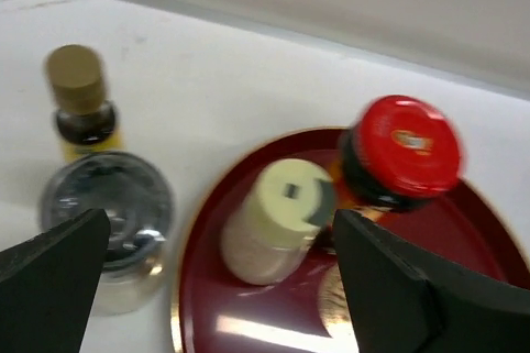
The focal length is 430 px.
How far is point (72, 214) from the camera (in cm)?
19.8
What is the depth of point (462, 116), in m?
0.46
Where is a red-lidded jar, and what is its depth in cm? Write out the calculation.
Pixel: (400, 156)
Edges: (378, 99), (409, 210)
Span in pixels = √((409 - 378)² + (210 - 99)²) = 115 px
Physical span ≈ 6.8 cm
Distance from the camera = focal length · physical span / span in pixels = 430 · 6.8 / 115 = 25.4 cm
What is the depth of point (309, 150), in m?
0.39
